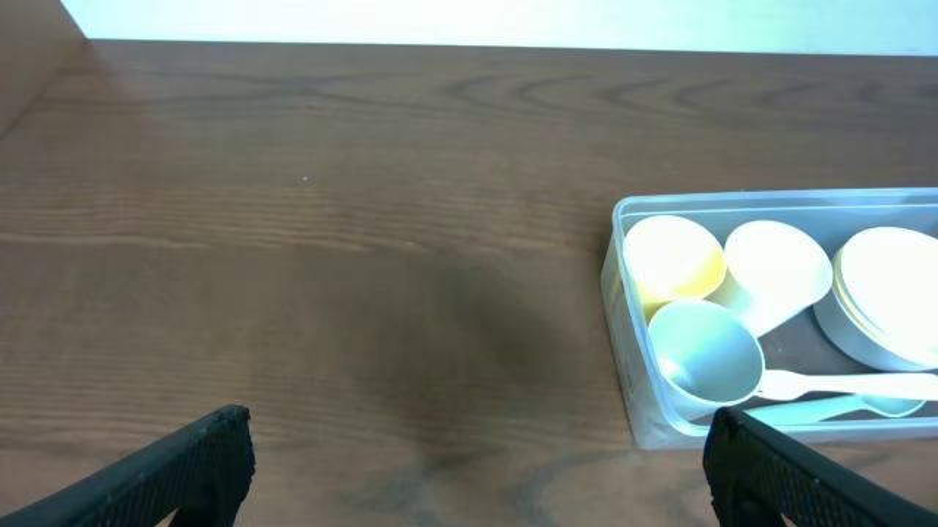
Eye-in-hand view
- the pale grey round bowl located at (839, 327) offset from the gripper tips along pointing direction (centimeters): 25
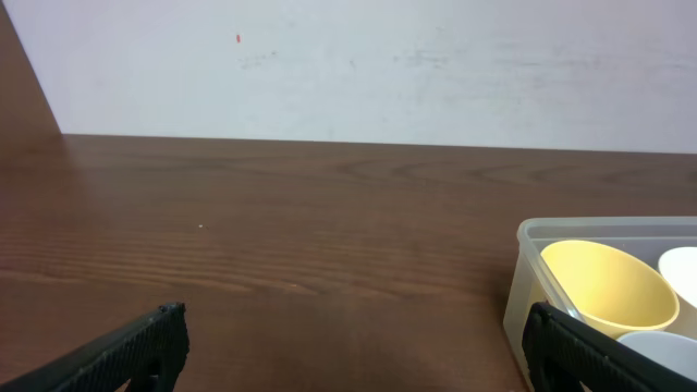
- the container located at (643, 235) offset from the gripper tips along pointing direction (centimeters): 15
